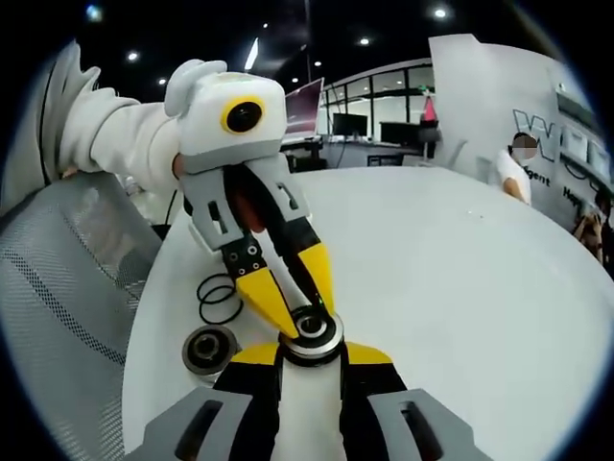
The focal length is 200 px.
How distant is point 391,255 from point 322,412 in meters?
0.17

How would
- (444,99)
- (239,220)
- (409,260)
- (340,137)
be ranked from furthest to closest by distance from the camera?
1. (340,137)
2. (444,99)
3. (409,260)
4. (239,220)

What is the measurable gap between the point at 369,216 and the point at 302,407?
0.916ft

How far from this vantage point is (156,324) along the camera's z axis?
138mm

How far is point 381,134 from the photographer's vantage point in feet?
10.15

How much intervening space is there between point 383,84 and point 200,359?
4.37 m

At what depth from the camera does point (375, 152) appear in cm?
189.6

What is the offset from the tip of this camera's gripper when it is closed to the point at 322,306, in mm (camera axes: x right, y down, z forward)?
(5, -22, 0)

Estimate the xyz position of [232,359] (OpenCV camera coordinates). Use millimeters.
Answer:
(-38, 56, 83)

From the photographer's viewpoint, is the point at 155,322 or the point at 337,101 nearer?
the point at 155,322

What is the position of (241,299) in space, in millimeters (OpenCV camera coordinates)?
(-61, 48, 170)

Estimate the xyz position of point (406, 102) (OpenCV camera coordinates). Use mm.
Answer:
(1659, -2448, 2543)

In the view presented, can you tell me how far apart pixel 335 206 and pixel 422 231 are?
15.8cm

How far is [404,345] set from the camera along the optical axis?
0.396ft

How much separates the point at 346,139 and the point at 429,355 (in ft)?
9.32

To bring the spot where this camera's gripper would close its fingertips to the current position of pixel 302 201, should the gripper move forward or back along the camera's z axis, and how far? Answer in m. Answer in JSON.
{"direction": "forward", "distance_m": 0.019}

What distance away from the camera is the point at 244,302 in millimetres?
166

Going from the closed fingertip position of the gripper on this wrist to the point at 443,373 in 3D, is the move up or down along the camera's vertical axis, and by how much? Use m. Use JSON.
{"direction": "down", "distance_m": 0.025}

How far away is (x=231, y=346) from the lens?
0.11m

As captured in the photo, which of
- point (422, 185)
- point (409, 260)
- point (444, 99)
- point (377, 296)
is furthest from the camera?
point (444, 99)

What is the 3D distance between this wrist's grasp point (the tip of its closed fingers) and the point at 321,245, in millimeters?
62

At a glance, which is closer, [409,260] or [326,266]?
[326,266]

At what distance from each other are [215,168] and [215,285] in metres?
0.11

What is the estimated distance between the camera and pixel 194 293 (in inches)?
6.88

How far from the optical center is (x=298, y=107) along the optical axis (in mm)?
706

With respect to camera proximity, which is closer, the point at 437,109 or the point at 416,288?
the point at 416,288

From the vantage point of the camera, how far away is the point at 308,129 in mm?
664
